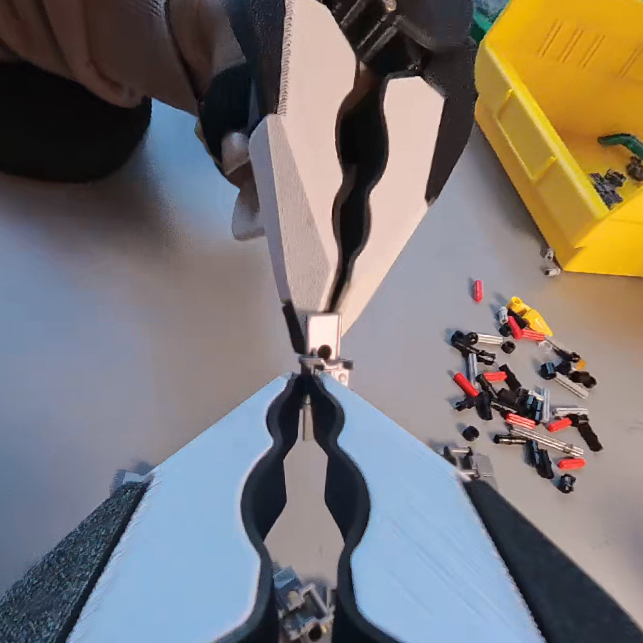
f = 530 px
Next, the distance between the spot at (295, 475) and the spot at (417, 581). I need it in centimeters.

15.8 centimeters.

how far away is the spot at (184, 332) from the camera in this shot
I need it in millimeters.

255 millimeters.

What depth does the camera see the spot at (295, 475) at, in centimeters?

22.3 centimeters.

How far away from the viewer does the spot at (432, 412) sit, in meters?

0.273 meters.

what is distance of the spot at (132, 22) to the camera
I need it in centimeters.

24.3 centimeters.

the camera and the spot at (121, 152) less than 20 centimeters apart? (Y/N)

N.

